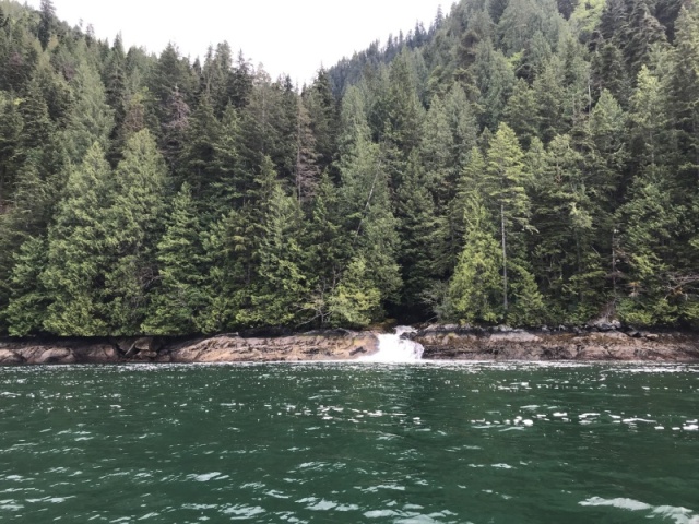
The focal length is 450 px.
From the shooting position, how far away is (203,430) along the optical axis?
1401 centimetres

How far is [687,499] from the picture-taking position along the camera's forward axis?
7.88m

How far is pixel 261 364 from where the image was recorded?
37500 millimetres

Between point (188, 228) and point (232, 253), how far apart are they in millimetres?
5792

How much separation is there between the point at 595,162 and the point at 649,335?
55.5ft

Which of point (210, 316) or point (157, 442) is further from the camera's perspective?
point (210, 316)

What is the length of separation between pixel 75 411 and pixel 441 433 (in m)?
13.9

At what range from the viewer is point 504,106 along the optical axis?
7238cm

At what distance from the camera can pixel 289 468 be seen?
10172 mm

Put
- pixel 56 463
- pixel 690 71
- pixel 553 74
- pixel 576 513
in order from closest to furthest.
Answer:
pixel 576 513 < pixel 56 463 < pixel 690 71 < pixel 553 74

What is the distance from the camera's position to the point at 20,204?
49.5 m

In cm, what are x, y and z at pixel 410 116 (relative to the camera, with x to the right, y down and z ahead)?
(830, -1997, 6172)

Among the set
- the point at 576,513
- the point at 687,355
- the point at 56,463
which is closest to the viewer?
the point at 576,513

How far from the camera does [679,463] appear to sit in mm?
9875

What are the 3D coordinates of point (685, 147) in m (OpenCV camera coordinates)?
(29.90, -10.16, 40.12)

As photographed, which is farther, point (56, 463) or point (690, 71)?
point (690, 71)

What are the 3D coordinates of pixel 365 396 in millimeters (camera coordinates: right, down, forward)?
(698, 5949, 19875)

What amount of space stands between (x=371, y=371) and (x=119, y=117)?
5840cm

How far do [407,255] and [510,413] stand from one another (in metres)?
35.3

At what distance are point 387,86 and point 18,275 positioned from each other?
55356 mm

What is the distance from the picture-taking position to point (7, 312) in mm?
44656

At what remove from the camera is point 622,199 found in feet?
146
